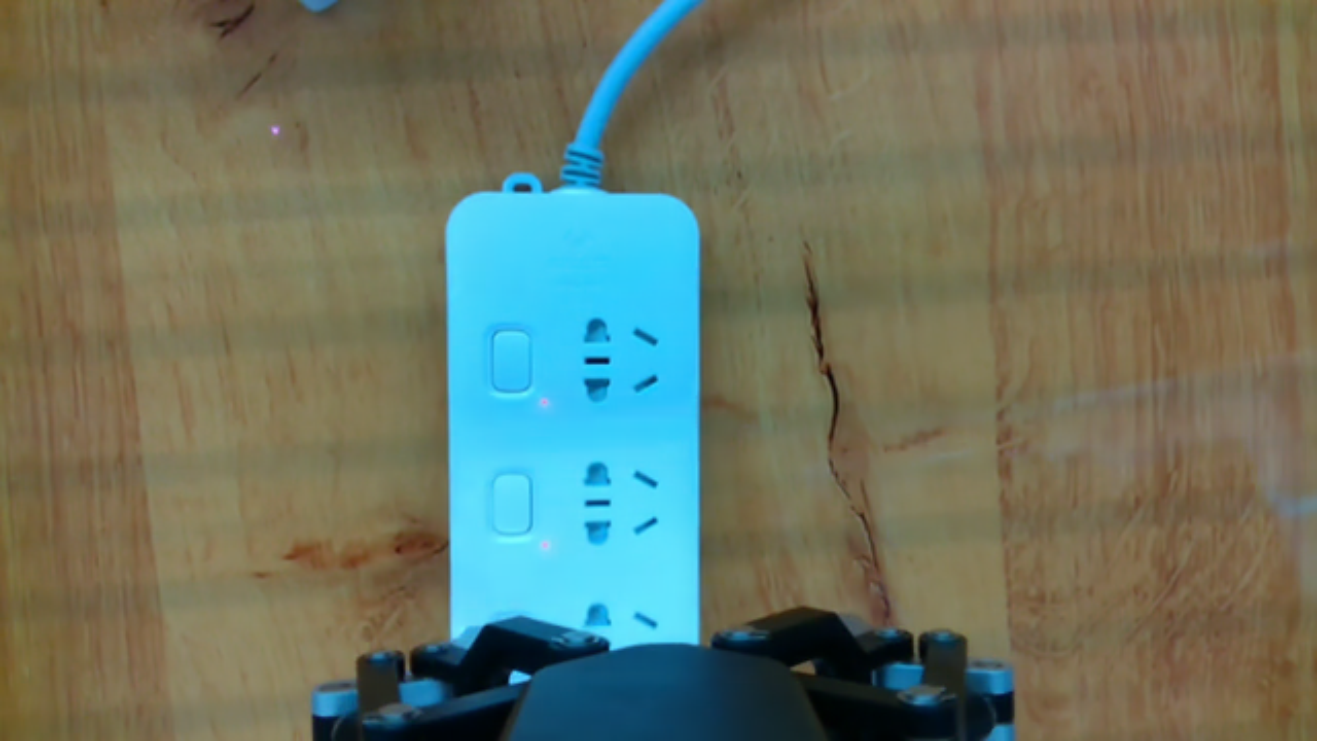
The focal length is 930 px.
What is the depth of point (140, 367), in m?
0.294
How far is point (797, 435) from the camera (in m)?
0.308
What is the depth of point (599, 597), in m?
0.278
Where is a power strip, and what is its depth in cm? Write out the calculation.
Pixel: (573, 258)
Opposite edges: (449, 410), (698, 410)
Span in the image = 698 - 449 = 249 px
Physical span ≈ 7.4 cm
Distance = focal length * physical span / span in the image = 930 * 7.4 / 249 = 27.6 cm
